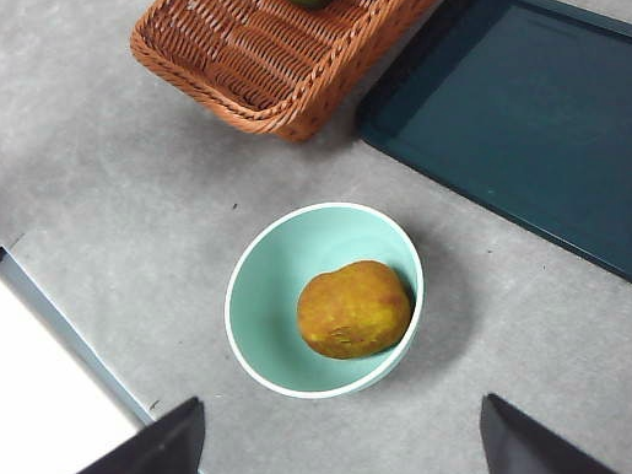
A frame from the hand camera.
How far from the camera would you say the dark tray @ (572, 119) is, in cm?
~36.8 centimetres

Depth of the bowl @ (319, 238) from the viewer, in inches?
~14.4 inches

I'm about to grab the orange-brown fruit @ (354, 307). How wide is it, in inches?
~2.7 inches

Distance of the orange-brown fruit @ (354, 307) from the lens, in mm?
~317 millimetres

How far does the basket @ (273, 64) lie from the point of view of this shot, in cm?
~45.8 centimetres

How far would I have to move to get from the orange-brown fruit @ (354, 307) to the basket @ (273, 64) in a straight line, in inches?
~9.8 inches

